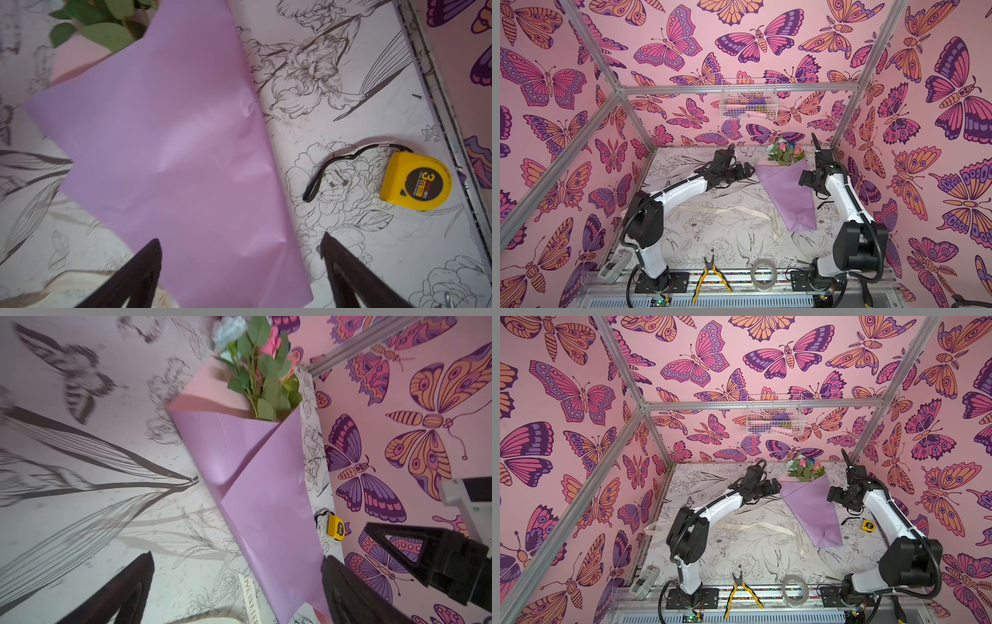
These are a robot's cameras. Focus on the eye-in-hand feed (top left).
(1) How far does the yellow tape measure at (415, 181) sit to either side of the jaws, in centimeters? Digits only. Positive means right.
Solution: +19.3
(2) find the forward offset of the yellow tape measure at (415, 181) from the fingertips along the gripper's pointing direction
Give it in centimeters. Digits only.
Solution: 9.1
